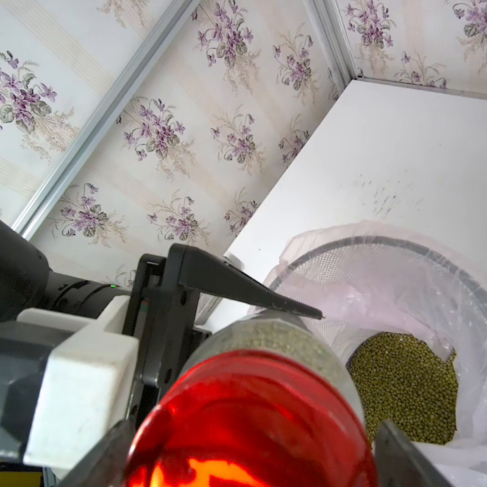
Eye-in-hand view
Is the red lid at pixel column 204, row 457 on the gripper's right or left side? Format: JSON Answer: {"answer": "left"}
